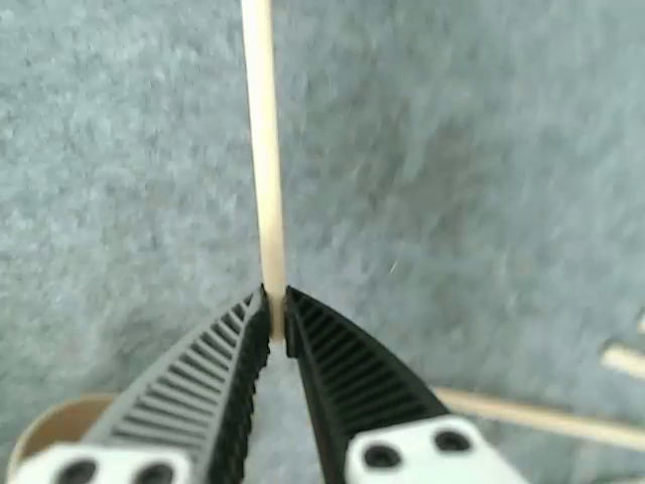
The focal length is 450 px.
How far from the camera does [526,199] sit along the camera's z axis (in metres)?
0.18

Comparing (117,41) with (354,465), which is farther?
(117,41)

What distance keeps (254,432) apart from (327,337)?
0.10m

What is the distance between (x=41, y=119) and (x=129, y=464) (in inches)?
6.32

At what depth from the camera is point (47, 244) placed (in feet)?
0.60

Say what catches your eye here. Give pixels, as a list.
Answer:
- wooden chopstick [261, 150]

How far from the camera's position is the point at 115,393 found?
0.18m

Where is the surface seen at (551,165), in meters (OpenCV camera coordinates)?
(0.092, -0.032, 0.184)

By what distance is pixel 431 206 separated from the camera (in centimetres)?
18.4

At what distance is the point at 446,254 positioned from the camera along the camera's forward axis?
18.5 cm

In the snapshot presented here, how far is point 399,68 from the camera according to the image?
0.18 m

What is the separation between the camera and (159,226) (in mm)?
183

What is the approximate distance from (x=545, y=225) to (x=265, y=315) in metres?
0.13

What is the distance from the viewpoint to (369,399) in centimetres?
8.7

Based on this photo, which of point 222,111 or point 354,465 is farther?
point 222,111

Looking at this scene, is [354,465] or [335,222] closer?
[354,465]

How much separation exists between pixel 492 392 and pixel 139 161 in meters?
0.17

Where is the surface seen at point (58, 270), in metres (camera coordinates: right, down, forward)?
(-0.105, 0.011, 0.183)
